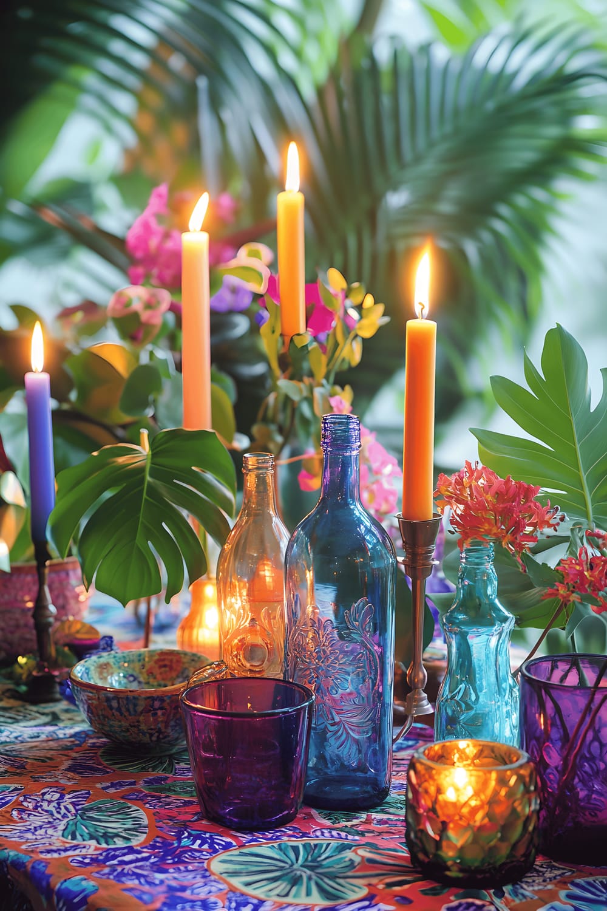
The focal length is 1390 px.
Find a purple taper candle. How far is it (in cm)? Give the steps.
Position in the image: (40, 439)
Edges: (36, 322), (42, 539)
Span in the image = √((42 - 36)² + (539 - 322)²) = 217 px
Physical span ≈ 20.6 cm
Depth = focal length × physical span / span in the image = 1390 × 20.6 / 217 = 132.0 cm
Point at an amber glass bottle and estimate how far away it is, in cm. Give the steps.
Position in the image: (254, 579)
Edges: (250, 675), (258, 453)
Span in the image = √((258 - 250)² + (675 - 453)²) = 222 px
Physical span ≈ 18.5 cm
Depth = focal length × physical span / span in the image = 1390 × 18.5 / 222 = 115.8 cm
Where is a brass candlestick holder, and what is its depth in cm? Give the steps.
Position in the image: (417, 577)
Edges: (403, 735), (419, 520)
Span in the image = √((419 - 403)² + (735 - 520)²) = 216 px
Physical span ≈ 17.1 cm
Depth = focal length × physical span / span in the image = 1390 × 17.1 / 216 = 110.0 cm
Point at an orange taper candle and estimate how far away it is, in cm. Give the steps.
Position in the image: (419, 404)
Edges: (417, 517), (426, 251)
Span in the image = √((426 - 417)² + (517 - 251)²) = 266 px
Physical span ≈ 21.1 cm
Depth = focal length × physical span / span in the image = 1390 × 21.1 / 266 = 110.3 cm
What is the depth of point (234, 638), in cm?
114.8
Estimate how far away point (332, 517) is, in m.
1.069
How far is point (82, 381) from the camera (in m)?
1.425
